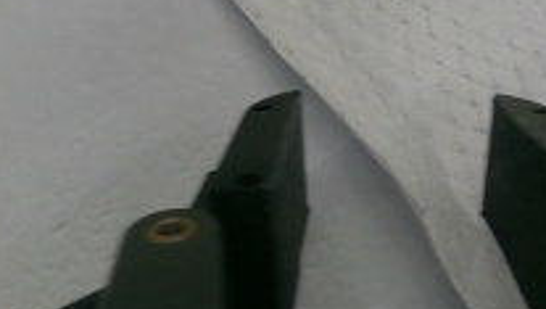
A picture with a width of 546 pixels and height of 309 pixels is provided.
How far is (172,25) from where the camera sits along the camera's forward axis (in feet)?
0.453

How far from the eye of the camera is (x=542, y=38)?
133 mm

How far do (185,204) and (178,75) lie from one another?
30 mm

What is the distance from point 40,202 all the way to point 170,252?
6.3 centimetres

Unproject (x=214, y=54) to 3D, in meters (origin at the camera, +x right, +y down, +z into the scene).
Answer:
(-0.013, -0.023, 0.135)

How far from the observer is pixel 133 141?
0.128 meters

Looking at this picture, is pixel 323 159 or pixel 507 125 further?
pixel 323 159

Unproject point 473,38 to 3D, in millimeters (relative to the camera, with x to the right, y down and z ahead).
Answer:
(49, -28, 134)

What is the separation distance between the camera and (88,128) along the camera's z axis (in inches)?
5.11

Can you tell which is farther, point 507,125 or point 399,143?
point 399,143

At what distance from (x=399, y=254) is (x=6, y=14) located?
0.343 feet

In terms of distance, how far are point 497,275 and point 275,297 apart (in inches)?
1.74

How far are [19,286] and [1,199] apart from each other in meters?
0.019

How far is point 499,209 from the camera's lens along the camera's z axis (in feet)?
0.302

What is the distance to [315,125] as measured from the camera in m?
0.127

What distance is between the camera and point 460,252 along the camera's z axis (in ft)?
0.342

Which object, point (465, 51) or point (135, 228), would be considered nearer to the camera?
point (135, 228)

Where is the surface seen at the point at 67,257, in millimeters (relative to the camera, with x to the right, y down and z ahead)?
(-40, 20, 120)

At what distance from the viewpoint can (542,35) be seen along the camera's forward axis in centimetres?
13.4

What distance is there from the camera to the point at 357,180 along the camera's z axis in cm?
12.2
